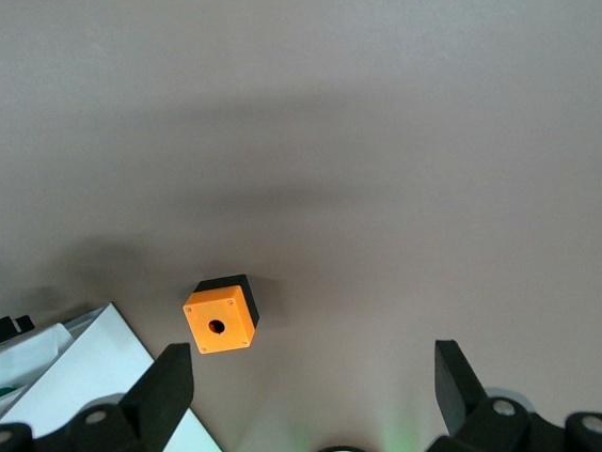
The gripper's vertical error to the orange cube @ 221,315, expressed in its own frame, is 14 cm down.
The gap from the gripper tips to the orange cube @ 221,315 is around 41 cm.
